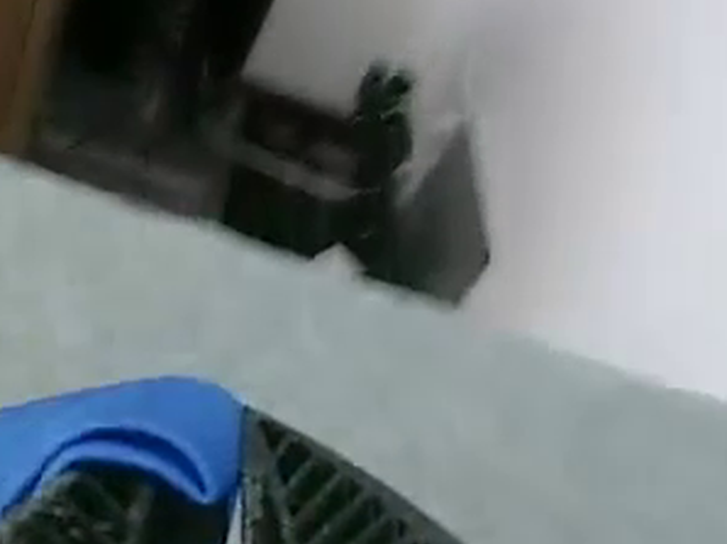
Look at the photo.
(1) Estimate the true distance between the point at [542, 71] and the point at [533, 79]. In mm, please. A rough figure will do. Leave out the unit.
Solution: 16
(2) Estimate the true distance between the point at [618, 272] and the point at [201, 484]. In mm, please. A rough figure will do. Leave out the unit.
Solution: 820
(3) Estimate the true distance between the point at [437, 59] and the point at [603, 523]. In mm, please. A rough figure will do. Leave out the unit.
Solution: 921
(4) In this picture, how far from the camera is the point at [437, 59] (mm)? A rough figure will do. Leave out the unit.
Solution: 1383
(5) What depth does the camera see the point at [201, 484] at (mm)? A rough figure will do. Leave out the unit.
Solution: 121
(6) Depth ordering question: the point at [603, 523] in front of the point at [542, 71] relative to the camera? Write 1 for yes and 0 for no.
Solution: 1
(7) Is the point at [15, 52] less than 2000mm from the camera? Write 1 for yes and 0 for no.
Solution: 1
